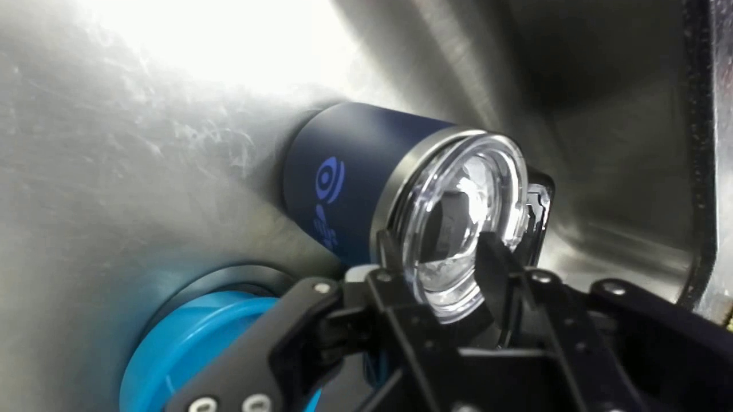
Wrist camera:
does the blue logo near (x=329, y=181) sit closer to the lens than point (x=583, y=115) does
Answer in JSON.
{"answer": true}
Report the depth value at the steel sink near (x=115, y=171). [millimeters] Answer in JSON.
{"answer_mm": 189}
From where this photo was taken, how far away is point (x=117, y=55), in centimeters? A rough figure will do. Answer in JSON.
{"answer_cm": 18}
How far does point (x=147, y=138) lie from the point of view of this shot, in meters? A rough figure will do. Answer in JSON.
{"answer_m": 0.19}
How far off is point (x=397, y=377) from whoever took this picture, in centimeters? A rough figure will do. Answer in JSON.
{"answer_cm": 9}
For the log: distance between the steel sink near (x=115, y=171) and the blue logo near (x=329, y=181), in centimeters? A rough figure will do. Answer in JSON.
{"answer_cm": 10}
